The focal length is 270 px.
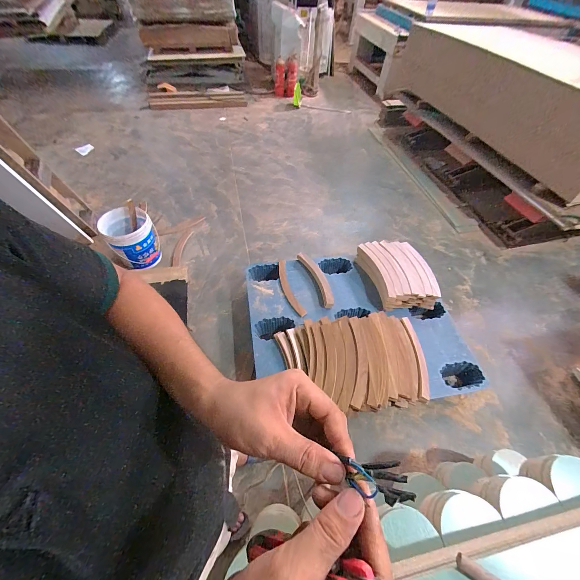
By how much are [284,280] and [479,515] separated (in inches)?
52.06

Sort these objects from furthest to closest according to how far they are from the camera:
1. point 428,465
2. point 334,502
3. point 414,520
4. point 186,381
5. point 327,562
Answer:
point 428,465, point 414,520, point 186,381, point 334,502, point 327,562

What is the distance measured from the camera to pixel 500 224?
2328mm

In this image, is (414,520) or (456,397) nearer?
(414,520)

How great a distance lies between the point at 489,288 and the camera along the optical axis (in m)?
1.958

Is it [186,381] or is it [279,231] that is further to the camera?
[279,231]

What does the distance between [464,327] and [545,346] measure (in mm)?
467

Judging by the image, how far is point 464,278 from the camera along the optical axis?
201.3 centimetres

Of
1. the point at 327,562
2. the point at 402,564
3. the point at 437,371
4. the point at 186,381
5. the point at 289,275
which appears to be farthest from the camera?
the point at 289,275

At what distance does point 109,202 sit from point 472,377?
288.6 centimetres

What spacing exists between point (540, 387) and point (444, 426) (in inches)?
27.34

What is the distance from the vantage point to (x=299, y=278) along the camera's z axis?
1764mm

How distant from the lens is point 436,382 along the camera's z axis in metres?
1.441

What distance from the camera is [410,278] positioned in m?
1.650

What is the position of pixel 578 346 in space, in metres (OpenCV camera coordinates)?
(1.823, 0.355, 1.712)

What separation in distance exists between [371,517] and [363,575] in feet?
0.104

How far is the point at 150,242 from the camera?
1.767 metres

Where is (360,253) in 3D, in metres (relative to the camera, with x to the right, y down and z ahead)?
(0.473, -0.247, 1.827)

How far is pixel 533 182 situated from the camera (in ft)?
6.768

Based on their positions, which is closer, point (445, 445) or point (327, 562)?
point (327, 562)

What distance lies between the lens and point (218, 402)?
0.856 ft

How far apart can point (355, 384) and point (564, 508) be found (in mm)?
715

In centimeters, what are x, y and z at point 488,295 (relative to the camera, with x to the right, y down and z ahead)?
(141.8, 3.6, 193.7)
